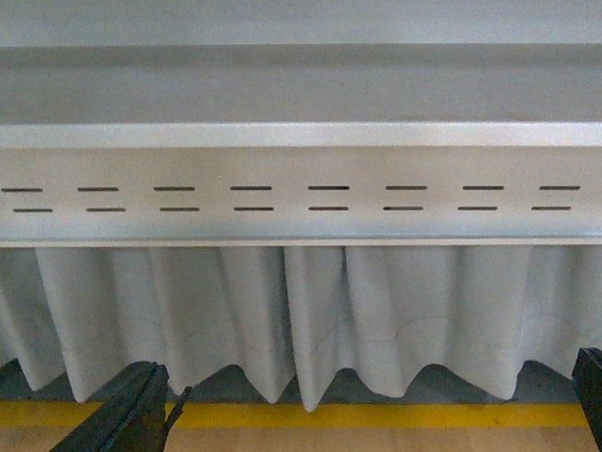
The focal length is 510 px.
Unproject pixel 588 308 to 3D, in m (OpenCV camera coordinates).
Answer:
(0.419, 0.120, 0.716)

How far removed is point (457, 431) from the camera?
773 mm

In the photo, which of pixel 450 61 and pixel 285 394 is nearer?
pixel 450 61

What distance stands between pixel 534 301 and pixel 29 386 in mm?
882

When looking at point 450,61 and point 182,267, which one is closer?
point 450,61

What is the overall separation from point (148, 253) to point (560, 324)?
629 mm

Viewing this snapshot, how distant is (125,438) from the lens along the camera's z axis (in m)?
0.079

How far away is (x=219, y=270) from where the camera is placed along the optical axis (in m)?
0.759

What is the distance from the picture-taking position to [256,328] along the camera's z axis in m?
0.738

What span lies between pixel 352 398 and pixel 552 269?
0.377m

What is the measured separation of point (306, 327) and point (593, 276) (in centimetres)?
41.1

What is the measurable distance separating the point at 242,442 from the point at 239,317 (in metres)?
0.201

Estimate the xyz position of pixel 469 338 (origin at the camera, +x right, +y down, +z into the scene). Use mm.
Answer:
(253, 169, 742)

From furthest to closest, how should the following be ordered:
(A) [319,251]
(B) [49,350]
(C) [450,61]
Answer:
(B) [49,350] > (A) [319,251] > (C) [450,61]

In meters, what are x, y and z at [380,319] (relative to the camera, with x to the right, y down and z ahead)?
(0.118, 0.140, 0.747)

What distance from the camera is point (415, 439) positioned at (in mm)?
763

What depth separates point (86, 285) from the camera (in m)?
0.730

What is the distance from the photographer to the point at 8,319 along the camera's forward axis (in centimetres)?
76.5

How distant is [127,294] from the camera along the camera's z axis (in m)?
0.794

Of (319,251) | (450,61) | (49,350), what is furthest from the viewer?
(49,350)

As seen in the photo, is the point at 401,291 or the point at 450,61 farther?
the point at 401,291

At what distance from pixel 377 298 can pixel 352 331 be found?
0.075 m

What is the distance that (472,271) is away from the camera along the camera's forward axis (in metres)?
0.723
